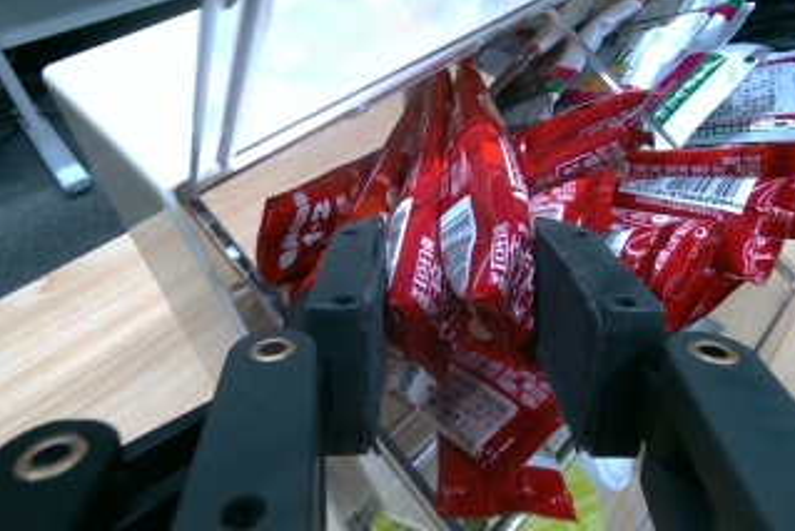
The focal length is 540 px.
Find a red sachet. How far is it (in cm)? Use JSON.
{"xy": [484, 218], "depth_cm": 10.0}
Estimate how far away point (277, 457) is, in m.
0.052
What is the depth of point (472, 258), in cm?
9.5
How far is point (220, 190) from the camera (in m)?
0.104
